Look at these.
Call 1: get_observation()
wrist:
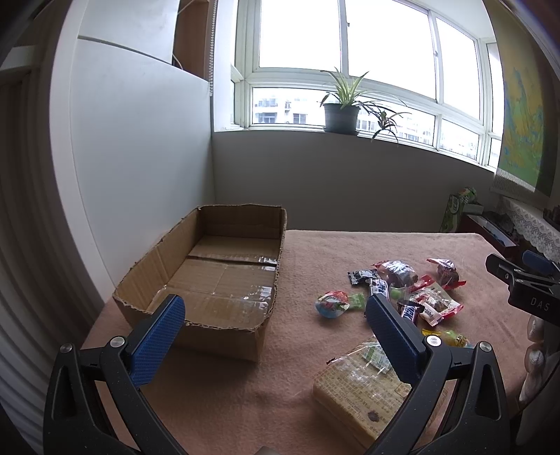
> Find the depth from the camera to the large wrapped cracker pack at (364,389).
12.5 cm
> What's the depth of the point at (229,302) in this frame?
25.3 cm
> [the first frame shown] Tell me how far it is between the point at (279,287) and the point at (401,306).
16.6 cm
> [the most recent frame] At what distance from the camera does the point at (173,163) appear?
46.5 cm
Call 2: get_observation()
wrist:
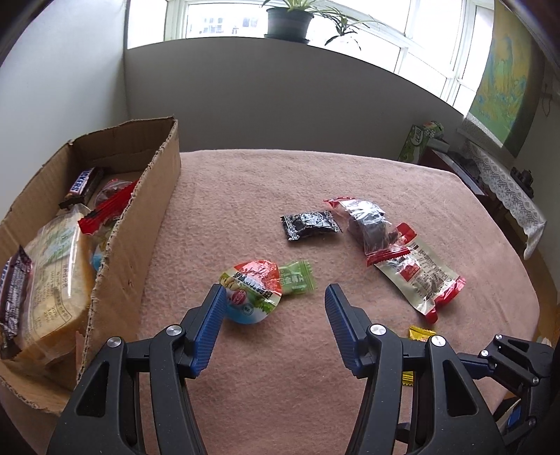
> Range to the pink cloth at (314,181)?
24.3 cm
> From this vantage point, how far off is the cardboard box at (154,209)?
13.9 cm
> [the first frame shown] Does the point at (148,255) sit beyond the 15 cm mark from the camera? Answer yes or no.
yes
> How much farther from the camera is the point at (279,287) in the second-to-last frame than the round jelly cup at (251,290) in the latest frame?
16.1 cm
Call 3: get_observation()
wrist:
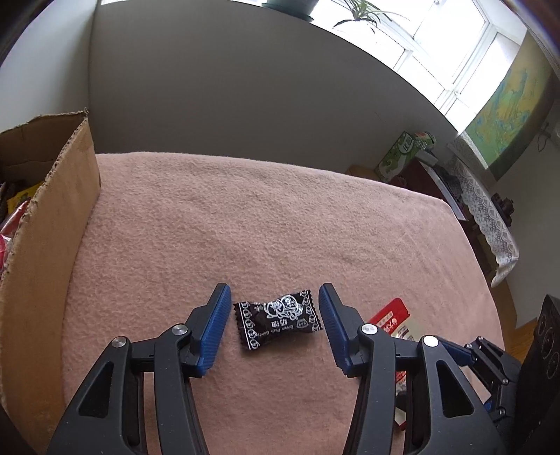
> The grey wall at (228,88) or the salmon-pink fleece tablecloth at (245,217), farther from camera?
the grey wall
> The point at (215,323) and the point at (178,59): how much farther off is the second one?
26.8 cm
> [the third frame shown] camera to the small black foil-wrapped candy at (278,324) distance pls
11.3 cm
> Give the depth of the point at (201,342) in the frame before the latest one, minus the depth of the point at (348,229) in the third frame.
-11.9 cm
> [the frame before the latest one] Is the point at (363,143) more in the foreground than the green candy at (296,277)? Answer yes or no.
no
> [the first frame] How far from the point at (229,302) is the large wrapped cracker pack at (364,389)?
18.4 cm
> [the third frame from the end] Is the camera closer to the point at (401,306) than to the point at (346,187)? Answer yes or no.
yes
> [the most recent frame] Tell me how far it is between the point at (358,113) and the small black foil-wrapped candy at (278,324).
73.8 cm
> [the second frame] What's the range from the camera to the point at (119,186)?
11.6 cm
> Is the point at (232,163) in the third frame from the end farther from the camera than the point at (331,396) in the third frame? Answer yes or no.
yes
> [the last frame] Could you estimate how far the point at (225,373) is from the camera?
9.5 cm
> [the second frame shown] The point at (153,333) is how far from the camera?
10.8 cm
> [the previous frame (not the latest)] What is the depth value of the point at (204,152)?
25.7 cm
